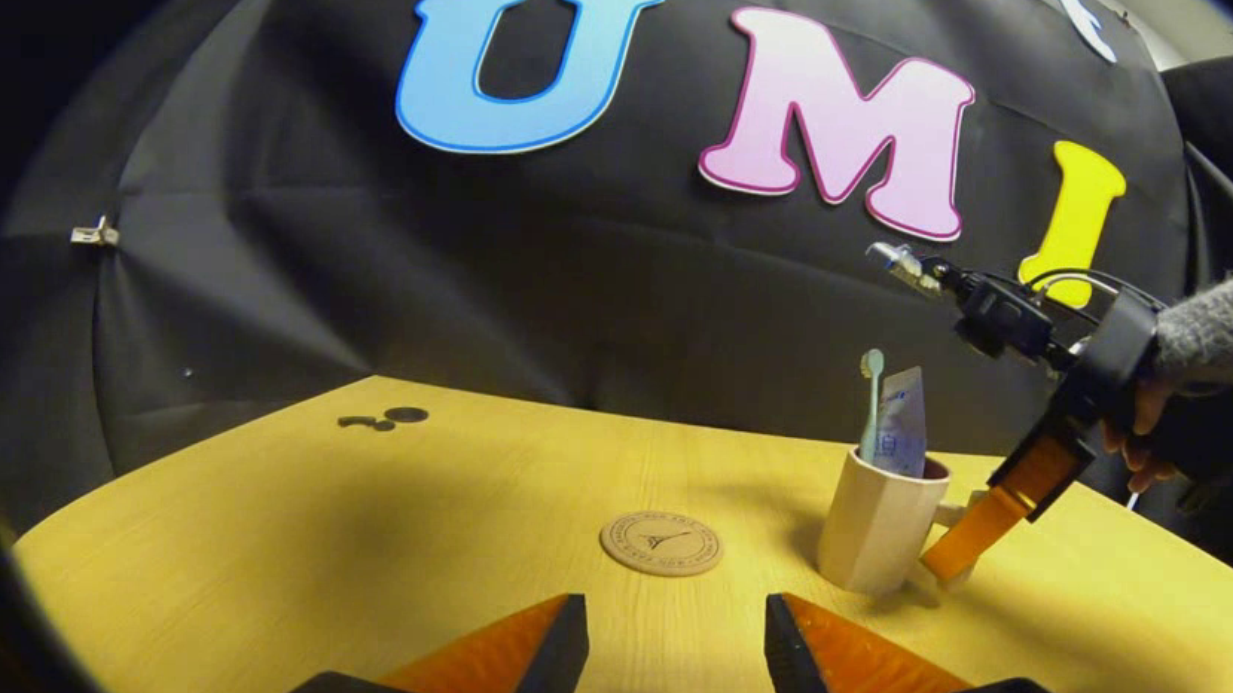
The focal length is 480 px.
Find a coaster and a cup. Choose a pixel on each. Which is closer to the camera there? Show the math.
Coaster: at (664, 543), depth ≈ 31.1 cm
Cup: at (872, 521), depth ≈ 27.2 cm
Compare the depths: 27.2 < 31.1
Closer to the camera: cup
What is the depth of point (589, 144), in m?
0.454
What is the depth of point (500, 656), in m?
0.095
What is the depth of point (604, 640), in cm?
20.8
